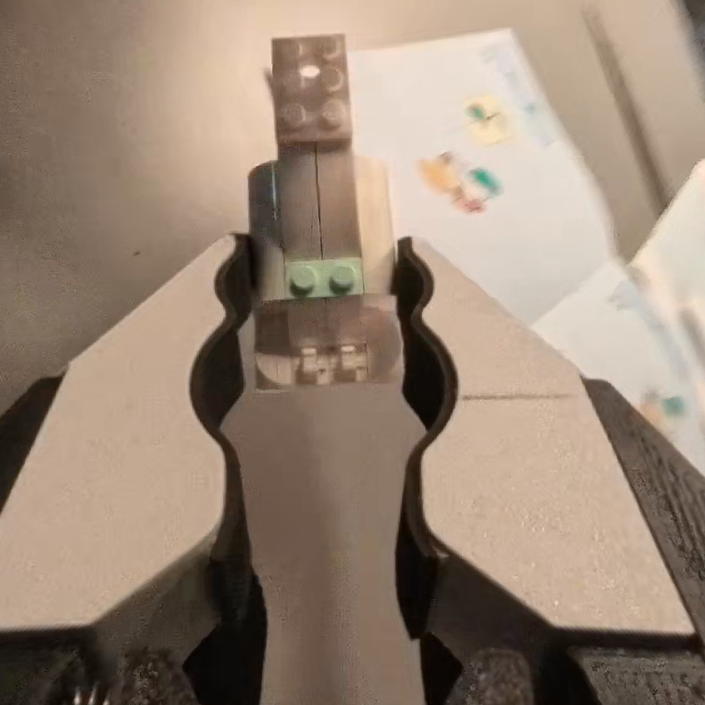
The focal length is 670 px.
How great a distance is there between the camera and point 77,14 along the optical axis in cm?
17.2

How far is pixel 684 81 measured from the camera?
19.50 inches

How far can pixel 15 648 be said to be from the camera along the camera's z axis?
0.064 m

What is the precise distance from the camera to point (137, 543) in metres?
0.072

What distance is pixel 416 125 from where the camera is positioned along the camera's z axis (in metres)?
0.257

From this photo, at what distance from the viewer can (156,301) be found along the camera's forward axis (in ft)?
0.360
